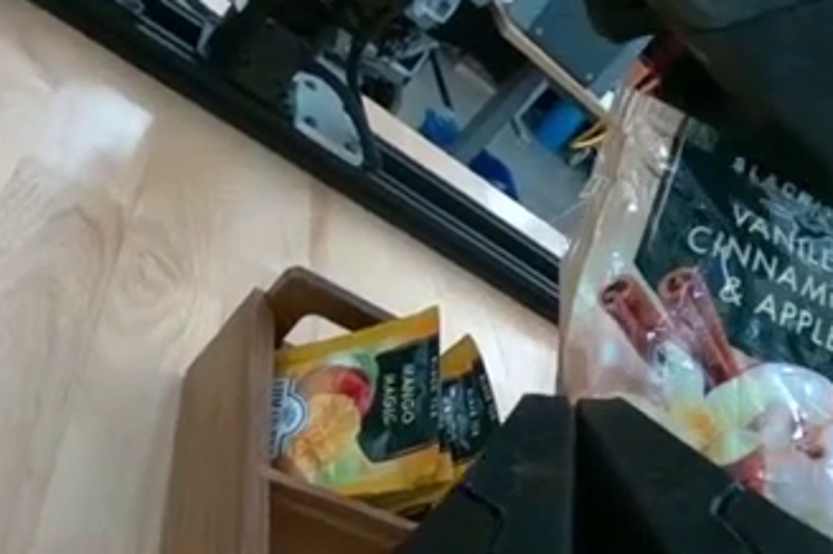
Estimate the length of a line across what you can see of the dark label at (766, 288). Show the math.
Actual size ≈ 2.6 cm
Opposite edges: (737, 350), (810, 199)
Size in the image = √((810 - 737)² + (350 - 199)²) = 168 px
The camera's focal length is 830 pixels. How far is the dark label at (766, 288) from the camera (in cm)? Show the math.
Depth = focal length · actual size / size in the image = 830 · 2.6 / 168 = 12.8 cm
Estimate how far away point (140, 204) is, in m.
0.366
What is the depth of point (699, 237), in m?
0.121
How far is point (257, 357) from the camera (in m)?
0.267
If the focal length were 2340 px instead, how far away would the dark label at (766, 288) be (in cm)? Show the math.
Depth = focal length · actual size / size in the image = 2340 · 2.6 / 168 = 36.2 cm
